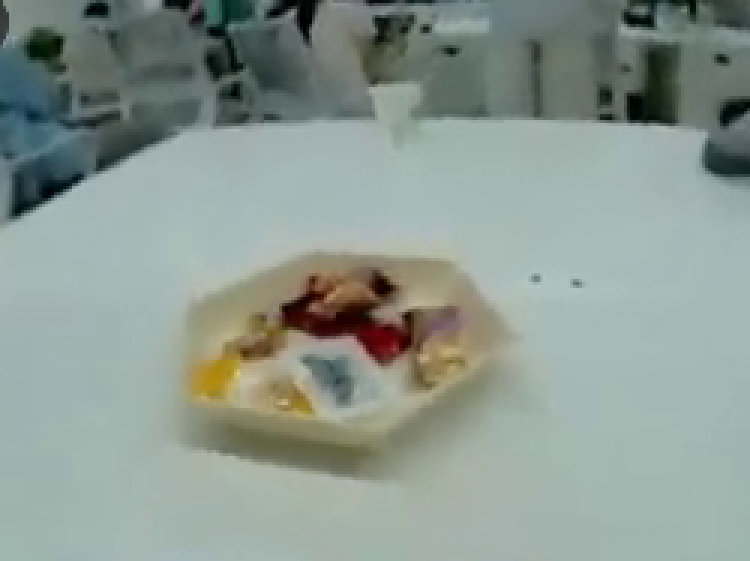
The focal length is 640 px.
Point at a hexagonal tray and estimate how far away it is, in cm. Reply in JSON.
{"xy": [427, 280], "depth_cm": 46.0}
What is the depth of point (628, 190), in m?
0.65
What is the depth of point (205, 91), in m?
2.42
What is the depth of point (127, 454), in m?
0.35
